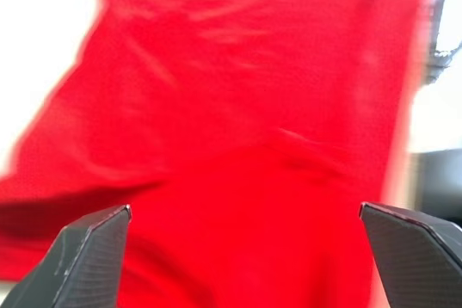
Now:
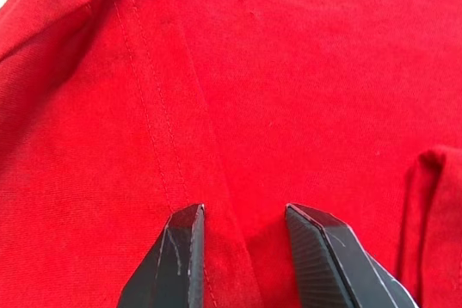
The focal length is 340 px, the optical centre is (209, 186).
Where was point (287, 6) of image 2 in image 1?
[268, 58]
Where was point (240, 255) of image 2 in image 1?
[221, 155]
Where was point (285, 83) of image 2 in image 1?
[259, 92]
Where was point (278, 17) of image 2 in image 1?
[262, 62]
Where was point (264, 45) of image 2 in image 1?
[252, 73]
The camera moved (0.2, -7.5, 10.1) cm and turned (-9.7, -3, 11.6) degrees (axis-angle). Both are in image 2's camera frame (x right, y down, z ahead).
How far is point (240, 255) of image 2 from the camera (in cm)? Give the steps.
Same point in image 1: (221, 155)
Lens distortion: small
Without the rotation = (221, 155) rotated by (9.7, 3, -11.6) degrees = (227, 92)
Parallax in y = 92 - 255 = -163 px
Pixels from centre = 92 - 186 = -94 px
Depth = (focal length * move down - pixels from centre * move ahead) / parallax = (340 * (-7.5) - (-94) * 10.1) / (-163) = (-2550 - (-949.4)) / (-163) = -1600.6 / (-163) = 9.8 cm
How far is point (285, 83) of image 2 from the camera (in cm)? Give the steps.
Same point in image 1: (259, 92)
Lens distortion: small
Without the rotation = (259, 92) rotated by (9.7, 3, -11.6) degrees = (254, 15)
Parallax in y = 15 - 83 = -68 px
Pixels from centre = 15 - 186 = -171 px
Depth = (focal length * move down - pixels from centre * move ahead) / parallax = (340 * (-7.5) - (-171) * 10.1) / (-68) = (-2550 - (-1727.1)) / (-68) = -822.9 / (-68) = 12.1 cm
